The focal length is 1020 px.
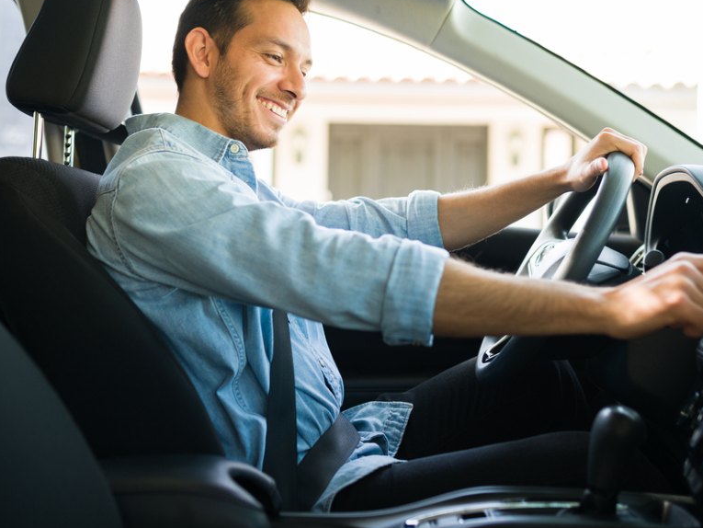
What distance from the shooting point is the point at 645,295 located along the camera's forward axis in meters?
1.08

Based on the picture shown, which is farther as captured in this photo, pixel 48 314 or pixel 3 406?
pixel 48 314

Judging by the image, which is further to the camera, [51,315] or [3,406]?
[51,315]

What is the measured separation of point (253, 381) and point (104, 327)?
0.28m

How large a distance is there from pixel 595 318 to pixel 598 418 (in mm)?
114

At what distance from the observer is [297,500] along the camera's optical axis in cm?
138

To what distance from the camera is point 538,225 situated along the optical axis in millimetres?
2711

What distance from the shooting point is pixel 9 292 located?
125 cm

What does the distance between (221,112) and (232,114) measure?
0.06 ft

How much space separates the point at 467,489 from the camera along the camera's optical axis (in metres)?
1.25

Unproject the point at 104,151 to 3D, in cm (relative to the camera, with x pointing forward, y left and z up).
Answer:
(247, 60, 27)

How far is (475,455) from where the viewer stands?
1.35m

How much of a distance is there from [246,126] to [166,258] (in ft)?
1.43

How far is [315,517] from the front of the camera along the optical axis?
120 cm

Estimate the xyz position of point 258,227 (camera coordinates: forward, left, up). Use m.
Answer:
(1.23, 0.11, 0.04)

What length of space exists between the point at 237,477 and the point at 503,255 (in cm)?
142

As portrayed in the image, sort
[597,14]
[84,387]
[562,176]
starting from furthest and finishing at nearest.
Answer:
[597,14]
[562,176]
[84,387]

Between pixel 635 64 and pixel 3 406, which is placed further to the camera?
pixel 635 64

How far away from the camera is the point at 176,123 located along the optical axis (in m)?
1.59

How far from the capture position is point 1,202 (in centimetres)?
127

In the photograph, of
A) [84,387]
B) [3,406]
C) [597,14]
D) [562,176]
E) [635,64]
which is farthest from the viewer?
[635,64]

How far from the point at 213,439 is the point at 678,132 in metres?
1.22

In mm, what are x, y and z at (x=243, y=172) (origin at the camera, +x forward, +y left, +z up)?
(1613, 170, 145)
